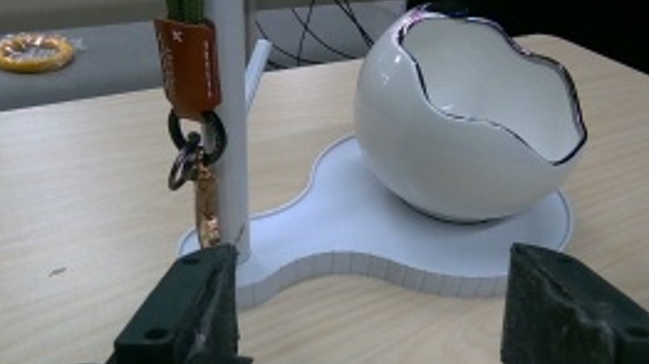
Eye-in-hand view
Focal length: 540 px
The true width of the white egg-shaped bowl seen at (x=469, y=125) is 12.2 cm.
